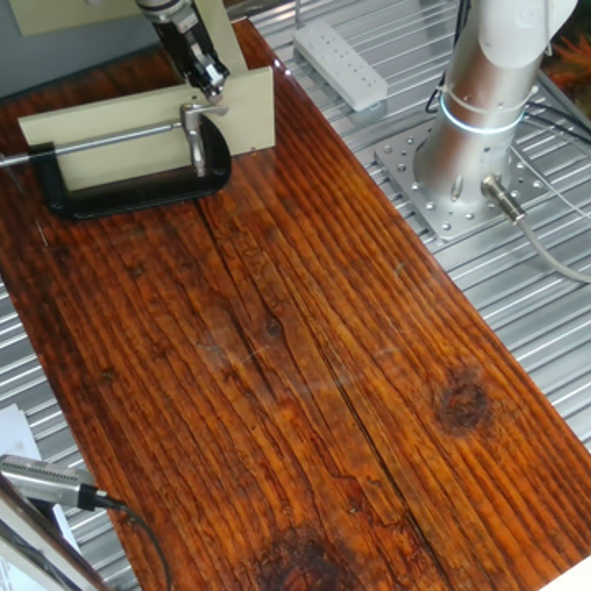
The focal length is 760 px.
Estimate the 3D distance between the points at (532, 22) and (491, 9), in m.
0.06
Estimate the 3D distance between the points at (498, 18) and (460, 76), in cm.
13.4
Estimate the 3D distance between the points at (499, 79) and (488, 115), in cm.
6.9
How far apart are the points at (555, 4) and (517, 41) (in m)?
0.07
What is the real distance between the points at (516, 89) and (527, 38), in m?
0.10
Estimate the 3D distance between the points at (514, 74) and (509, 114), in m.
0.08
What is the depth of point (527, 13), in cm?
91.8
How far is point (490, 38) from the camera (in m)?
0.96
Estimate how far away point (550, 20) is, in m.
0.93
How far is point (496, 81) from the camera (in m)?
1.02
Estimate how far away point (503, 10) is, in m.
0.91
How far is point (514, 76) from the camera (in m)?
1.01
